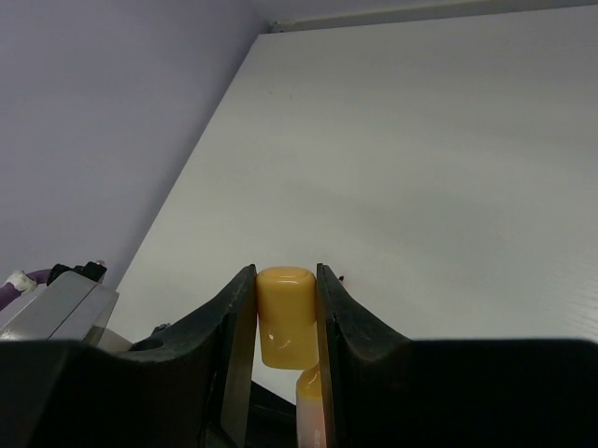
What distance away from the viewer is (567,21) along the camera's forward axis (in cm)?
38.8

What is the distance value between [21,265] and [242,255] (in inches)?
14.11

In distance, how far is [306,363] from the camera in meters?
0.147

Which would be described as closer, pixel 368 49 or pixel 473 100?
pixel 473 100

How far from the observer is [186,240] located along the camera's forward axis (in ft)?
1.957

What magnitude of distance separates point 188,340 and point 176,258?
21.54 inches

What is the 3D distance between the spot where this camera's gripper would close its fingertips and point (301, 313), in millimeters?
17

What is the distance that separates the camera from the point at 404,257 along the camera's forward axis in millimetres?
385

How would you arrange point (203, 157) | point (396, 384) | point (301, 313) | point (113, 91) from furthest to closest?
point (203, 157)
point (113, 91)
point (301, 313)
point (396, 384)

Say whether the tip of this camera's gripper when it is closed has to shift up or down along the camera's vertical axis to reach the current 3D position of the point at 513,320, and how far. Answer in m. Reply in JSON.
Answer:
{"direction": "down", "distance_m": 0.060}

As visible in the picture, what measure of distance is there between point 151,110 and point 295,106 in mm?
260

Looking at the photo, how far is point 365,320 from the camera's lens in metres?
0.090

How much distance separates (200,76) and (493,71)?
49.7 cm

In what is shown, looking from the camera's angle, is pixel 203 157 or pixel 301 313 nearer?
pixel 301 313

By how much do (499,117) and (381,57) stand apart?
0.671 feet

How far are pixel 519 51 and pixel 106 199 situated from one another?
0.636 metres

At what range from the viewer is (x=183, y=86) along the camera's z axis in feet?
2.187

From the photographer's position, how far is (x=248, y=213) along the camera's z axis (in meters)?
0.542

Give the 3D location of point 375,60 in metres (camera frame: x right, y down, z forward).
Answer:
(0.106, -0.238, 0.523)

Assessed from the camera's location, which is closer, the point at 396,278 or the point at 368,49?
the point at 396,278

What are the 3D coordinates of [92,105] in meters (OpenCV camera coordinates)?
(-0.326, -0.191, 0.574)

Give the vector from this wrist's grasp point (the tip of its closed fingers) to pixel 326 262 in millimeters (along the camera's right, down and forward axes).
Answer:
(35, 23, 286)

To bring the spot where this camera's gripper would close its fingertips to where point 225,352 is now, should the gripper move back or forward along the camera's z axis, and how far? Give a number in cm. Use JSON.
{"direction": "back", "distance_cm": 6.8}

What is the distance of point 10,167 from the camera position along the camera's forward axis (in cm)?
52.4

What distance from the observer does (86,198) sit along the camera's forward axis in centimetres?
60.7

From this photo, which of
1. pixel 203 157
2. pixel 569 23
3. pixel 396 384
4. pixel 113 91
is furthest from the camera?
pixel 203 157

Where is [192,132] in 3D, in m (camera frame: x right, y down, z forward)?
(-0.208, -0.181, 0.704)
